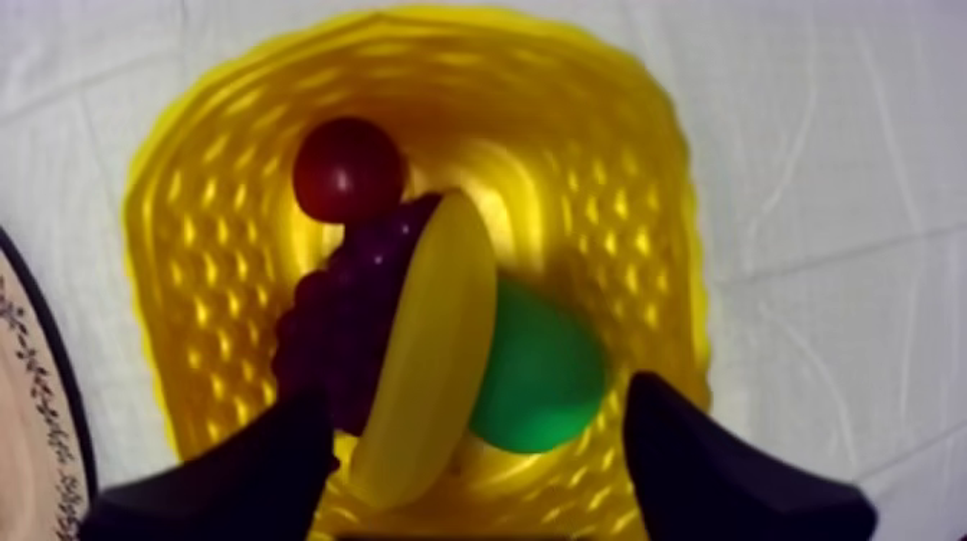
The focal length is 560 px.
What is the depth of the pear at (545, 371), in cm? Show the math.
Physical size ~ 6.3 cm
Opposite edges: (529, 454), (558, 306)
Apparent size = sqrt((558 - 529)**2 + (454 - 306)**2) = 151 px
Depth = focal length * physical size / apparent size = 560 * 6.3 / 151 = 23.4 cm
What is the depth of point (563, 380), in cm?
21.7
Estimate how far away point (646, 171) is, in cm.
18.8
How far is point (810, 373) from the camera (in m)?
0.294
